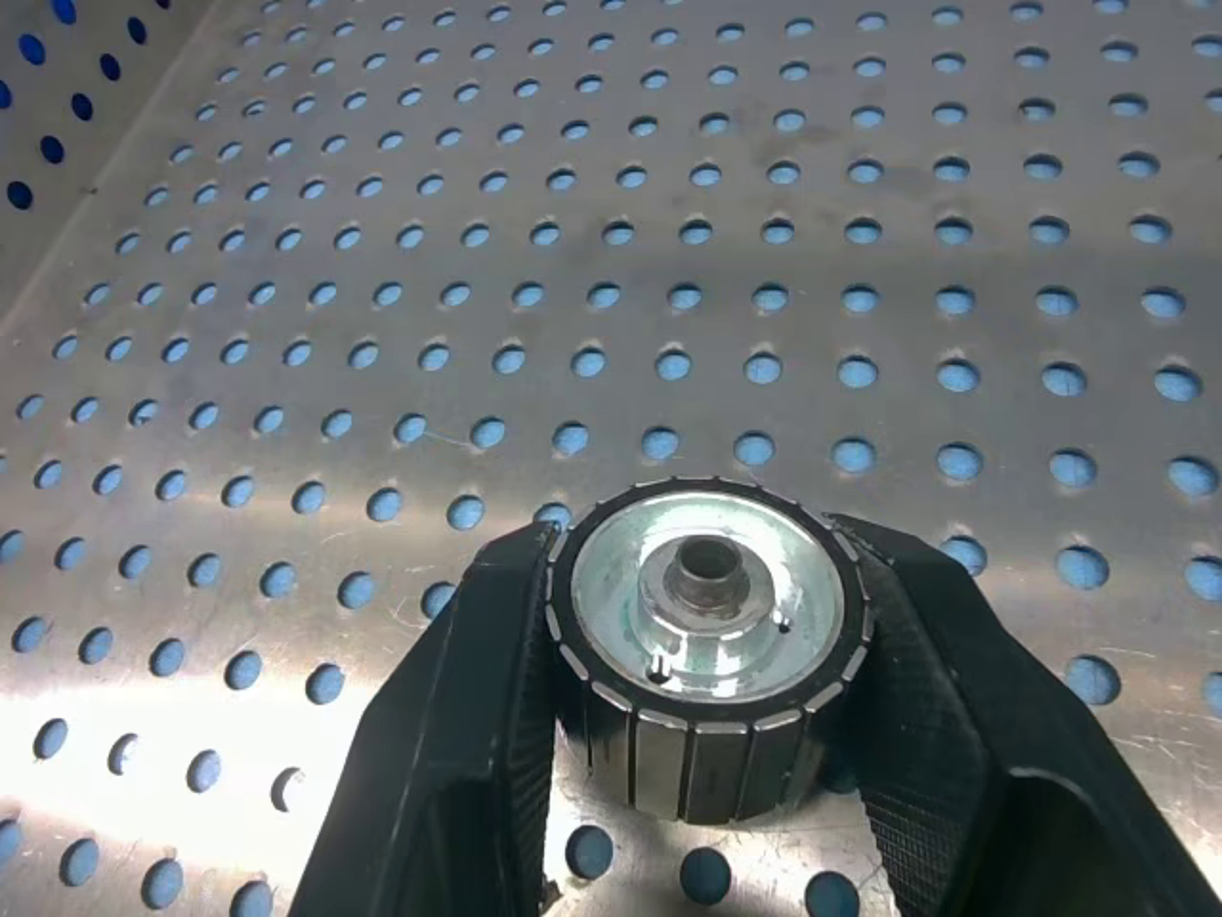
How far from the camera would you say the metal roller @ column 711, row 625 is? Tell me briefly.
79 millimeters from the camera.
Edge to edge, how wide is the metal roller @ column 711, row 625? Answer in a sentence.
That'd be about 32 millimeters.
